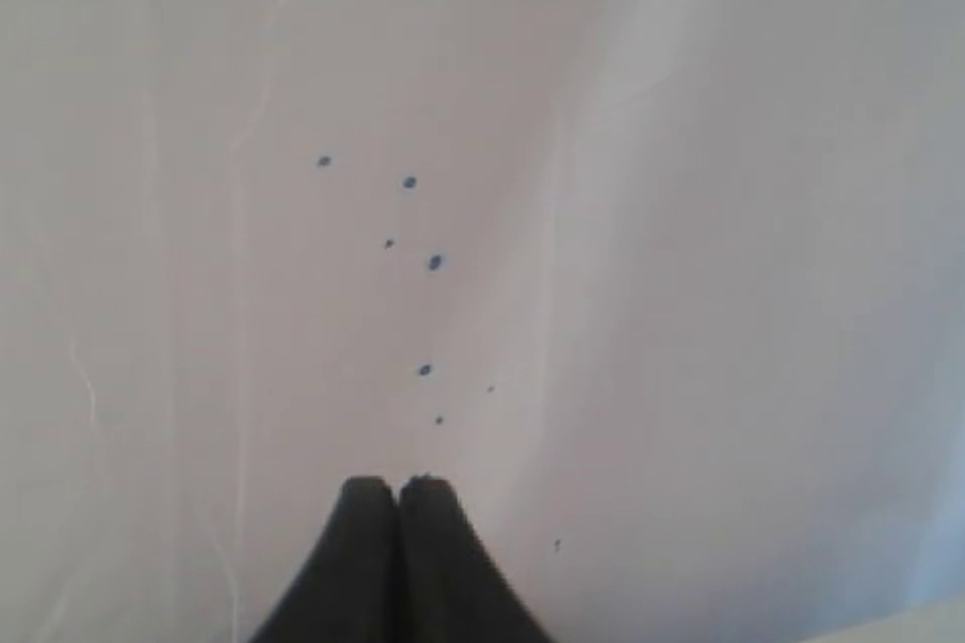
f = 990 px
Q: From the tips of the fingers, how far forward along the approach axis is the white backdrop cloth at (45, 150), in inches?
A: 15.0 inches
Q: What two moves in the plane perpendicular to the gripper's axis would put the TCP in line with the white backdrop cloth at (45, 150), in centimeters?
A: 16.9 centimeters to the left, 3.8 centimeters down
